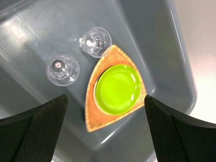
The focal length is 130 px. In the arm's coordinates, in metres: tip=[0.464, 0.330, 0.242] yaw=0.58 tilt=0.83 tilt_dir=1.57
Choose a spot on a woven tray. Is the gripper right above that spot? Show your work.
Woven tray: at (98, 121)
Where the gripper would land: (65, 72)
Gap right in the picture ~ 0.065 m
Gap up in the picture ~ -0.132 m
Picture right, in the arm's axes = (cos(yaw), sin(yaw)) = (cos(0.58), sin(0.58)) = (0.836, 0.548)
Picture up, in the arm's axes = (-sin(yaw), cos(yaw)) = (-0.548, 0.836)
Move = gap right * picture right + gap up * picture up = 0.065 * (0.836, 0.548) + (-0.132) * (-0.548, 0.836) = (0.127, -0.075) m
New position = tip + move = (0.464, 0.330) + (0.127, -0.075) = (0.591, 0.255) m
Length of the move = sqrt(0.127**2 + (-0.075)**2) = 0.147 m
Lined up (within 0.02 m)? 0.147 >= 0.02, so no
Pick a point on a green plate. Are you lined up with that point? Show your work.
Green plate: at (117, 89)
Where the gripper would land: (65, 72)
Gap right in the picture ~ 0.141 m
Gap up in the picture ~ -0.058 m
Picture right, in the arm's axes = (cos(yaw), sin(yaw)) = (cos(0.58), sin(0.58)) = (0.836, 0.548)
Picture up, in the arm's axes = (-sin(yaw), cos(yaw)) = (-0.548, 0.836)
Move = gap right * picture right + gap up * picture up = 0.141 * (0.836, 0.548) + (-0.058) * (-0.548, 0.836) = (0.150, 0.029) m
New position = tip + move = (0.464, 0.330) + (0.150, 0.029) = (0.614, 0.359) m
Length of the move = sqrt(0.150**2 + 0.029**2) = 0.153 m
Lined up (within 0.02 m)? 0.153 >= 0.02, so no
